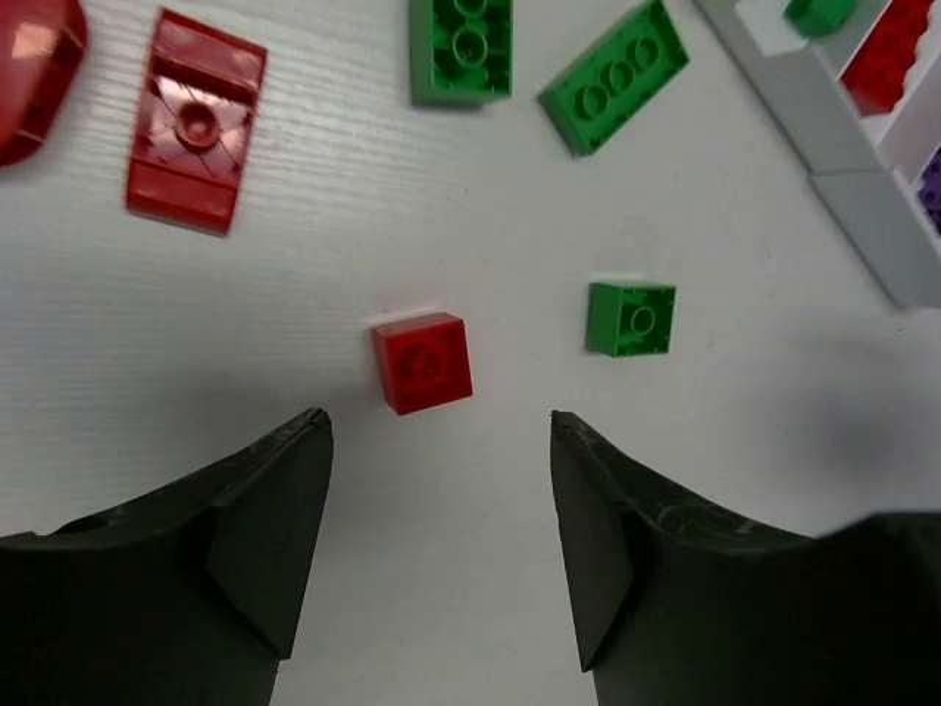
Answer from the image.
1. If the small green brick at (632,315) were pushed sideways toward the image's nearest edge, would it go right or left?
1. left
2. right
2
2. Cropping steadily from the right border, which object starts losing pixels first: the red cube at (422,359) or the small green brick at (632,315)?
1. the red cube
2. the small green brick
2
